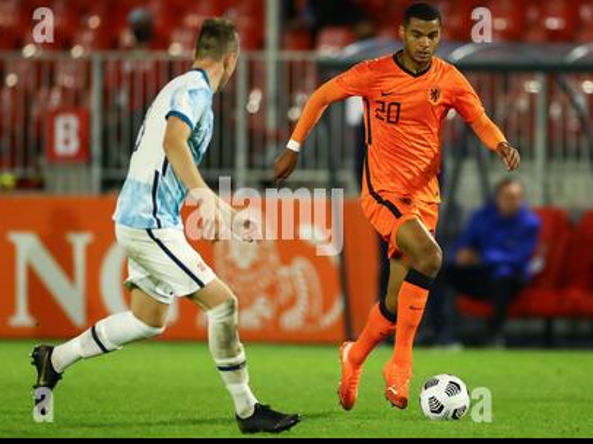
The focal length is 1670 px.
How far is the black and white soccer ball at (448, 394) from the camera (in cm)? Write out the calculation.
Opposite edges: (419, 397), (470, 397)
Real span ≈ 26.6 cm
Apparent span = 470 − 419 = 51 px
Distance = focal length × real span / apparent span = 1670 × 26.6 / 51 = 871.0 cm
